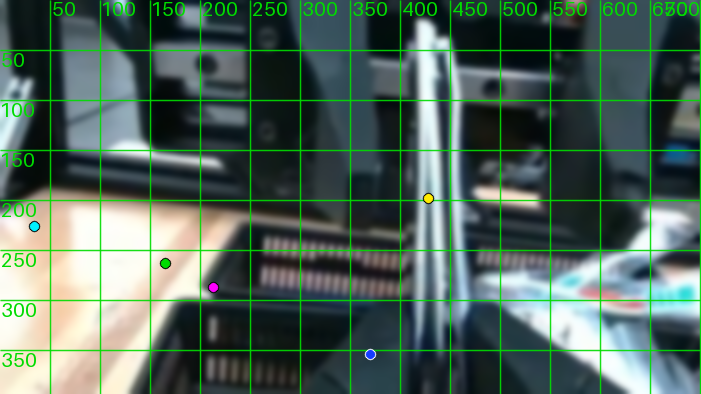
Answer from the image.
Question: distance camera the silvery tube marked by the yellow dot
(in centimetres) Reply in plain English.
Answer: That's 10.3 centimetres.

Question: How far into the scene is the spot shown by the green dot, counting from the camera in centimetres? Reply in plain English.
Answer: Roughly 48.6 centimetres.

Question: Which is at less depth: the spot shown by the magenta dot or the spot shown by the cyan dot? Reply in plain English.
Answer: The spot shown by the magenta dot is closer to the camera.

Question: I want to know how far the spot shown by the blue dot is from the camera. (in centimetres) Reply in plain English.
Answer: About 7.9 centimetres from the camera.

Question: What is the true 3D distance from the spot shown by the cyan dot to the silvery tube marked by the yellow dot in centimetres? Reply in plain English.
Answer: Estimated: 51.1 centimetres.

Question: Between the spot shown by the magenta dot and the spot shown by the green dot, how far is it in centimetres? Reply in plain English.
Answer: Around 15.3 centimetres.

